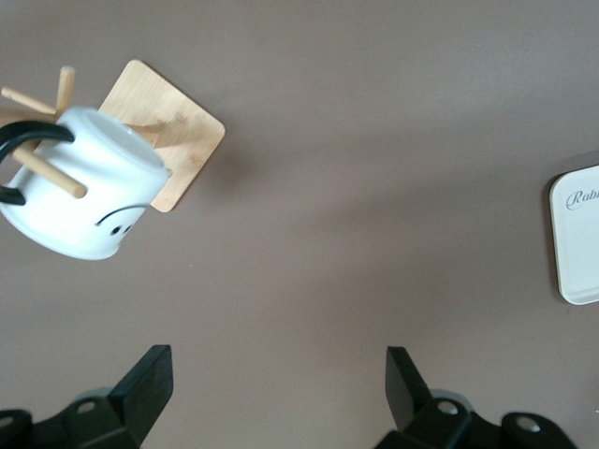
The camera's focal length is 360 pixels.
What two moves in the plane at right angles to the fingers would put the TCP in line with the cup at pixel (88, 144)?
Just 13.0 cm to the left and 11.0 cm up.
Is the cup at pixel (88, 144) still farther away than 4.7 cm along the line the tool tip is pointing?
Yes
